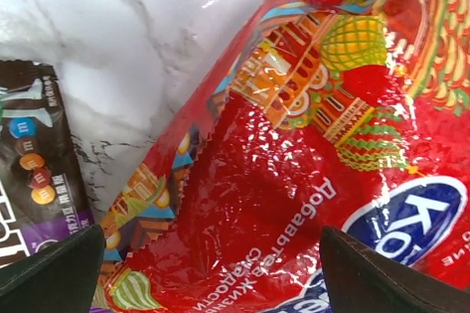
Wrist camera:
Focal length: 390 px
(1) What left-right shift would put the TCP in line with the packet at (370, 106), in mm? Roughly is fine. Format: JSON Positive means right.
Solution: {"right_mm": 53}
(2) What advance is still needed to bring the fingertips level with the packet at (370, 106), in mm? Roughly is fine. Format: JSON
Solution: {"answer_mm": 18}
